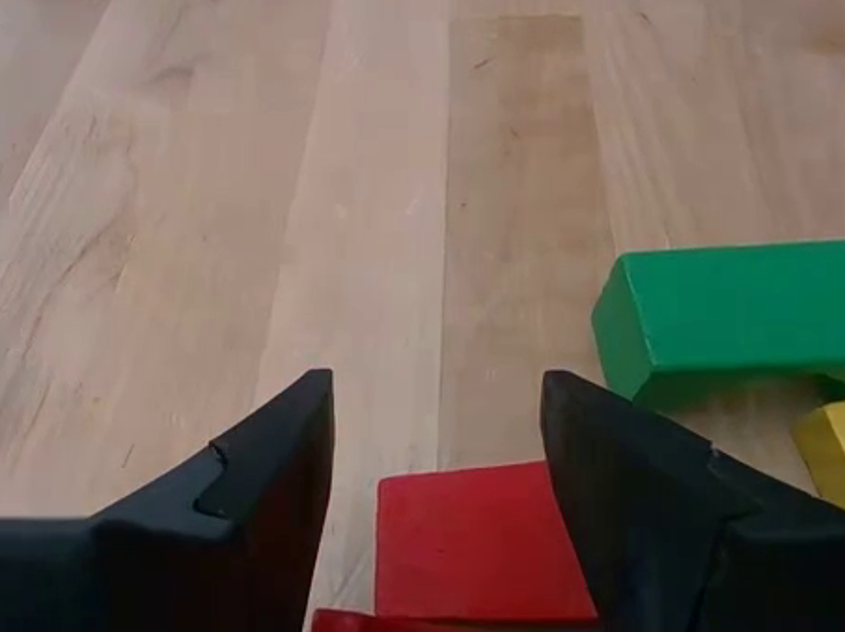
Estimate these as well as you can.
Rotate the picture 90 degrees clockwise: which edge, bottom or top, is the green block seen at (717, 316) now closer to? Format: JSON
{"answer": "bottom"}
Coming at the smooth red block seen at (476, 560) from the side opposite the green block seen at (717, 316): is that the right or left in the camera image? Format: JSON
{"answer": "left"}
